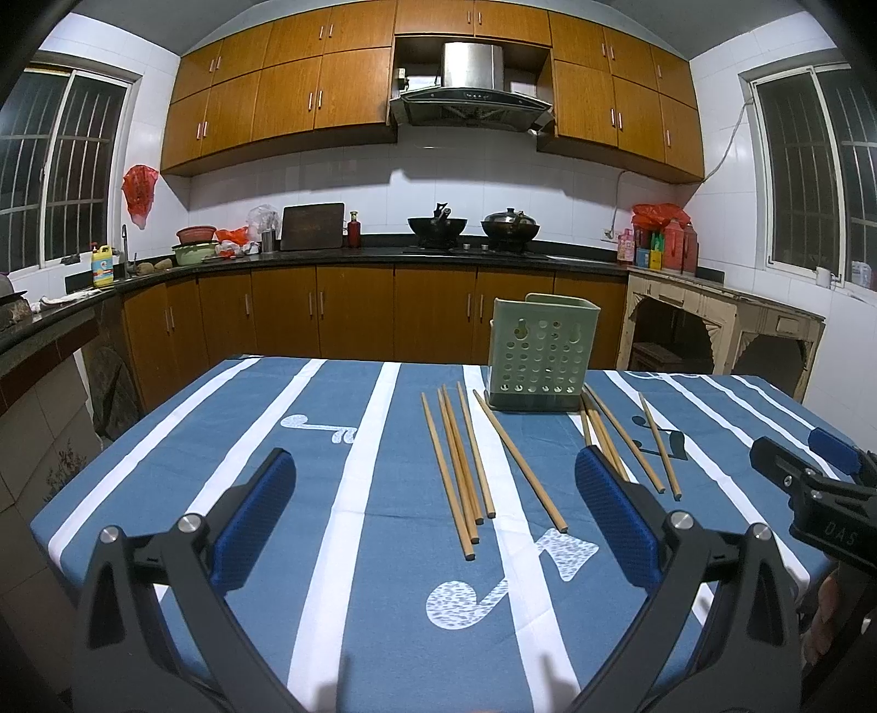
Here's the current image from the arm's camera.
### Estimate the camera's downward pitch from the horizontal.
Approximately 20 deg

